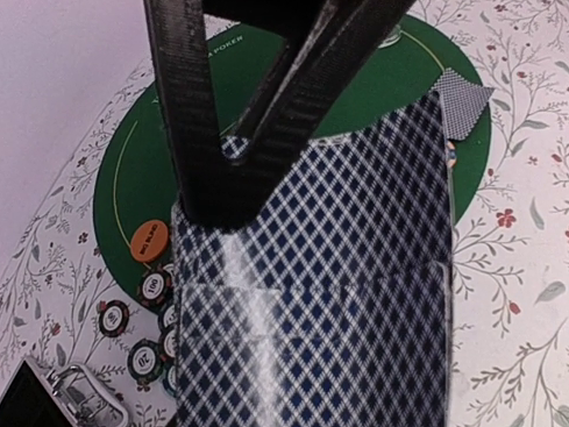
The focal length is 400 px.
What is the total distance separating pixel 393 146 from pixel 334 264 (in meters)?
0.030

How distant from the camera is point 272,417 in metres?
0.071

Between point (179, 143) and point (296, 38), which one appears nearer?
point (179, 143)

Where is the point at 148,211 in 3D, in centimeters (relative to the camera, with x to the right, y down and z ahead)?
(-15.2, -0.3, 42.6)

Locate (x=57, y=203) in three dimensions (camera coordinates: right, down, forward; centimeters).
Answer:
(-32.2, -1.7, 50.2)

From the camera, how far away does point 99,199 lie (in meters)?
0.468

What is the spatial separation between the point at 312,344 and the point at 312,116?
0.049 meters

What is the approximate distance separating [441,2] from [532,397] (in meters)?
0.492

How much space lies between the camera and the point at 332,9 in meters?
0.083

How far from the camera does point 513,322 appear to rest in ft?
0.831

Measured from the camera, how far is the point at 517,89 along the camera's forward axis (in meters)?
0.358

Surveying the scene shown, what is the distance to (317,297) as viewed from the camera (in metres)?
0.081

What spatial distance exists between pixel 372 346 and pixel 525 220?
0.283m

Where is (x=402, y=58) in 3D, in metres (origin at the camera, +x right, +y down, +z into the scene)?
(0.136, -0.181, 0.426)

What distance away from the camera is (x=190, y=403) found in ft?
0.237

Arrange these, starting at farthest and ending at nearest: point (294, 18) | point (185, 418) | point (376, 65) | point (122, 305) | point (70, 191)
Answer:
point (70, 191) → point (376, 65) → point (122, 305) → point (294, 18) → point (185, 418)

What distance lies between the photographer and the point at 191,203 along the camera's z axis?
84 mm

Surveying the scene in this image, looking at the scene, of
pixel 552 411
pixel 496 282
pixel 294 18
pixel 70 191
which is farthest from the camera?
pixel 70 191

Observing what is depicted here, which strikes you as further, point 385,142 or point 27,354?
point 27,354

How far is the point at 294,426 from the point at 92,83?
62.7cm

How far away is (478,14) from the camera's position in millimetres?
436

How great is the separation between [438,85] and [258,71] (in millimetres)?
228

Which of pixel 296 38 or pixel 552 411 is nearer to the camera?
pixel 296 38
